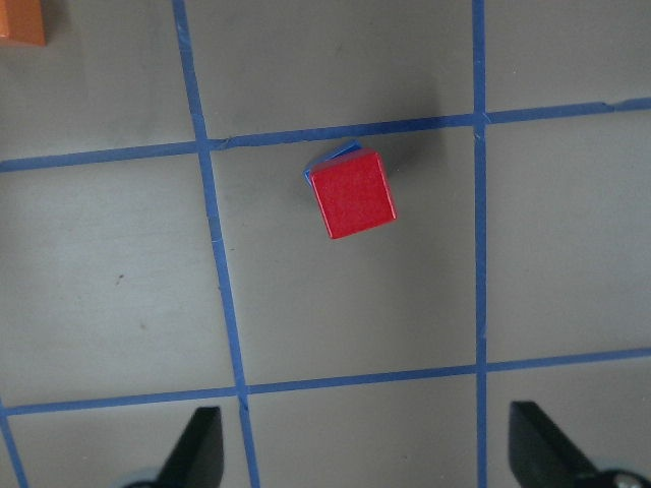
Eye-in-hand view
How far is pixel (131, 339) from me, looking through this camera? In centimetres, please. 45.3 centimetres from the camera.
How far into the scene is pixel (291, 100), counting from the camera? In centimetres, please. 39.6 centimetres from the camera.
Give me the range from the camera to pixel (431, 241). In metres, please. Somewhere near 0.431 metres.
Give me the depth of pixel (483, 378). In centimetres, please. Its depth is about 46.9 centimetres.
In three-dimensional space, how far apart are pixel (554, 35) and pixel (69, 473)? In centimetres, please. They're about 62.4 centimetres apart.
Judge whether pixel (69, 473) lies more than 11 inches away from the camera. Yep
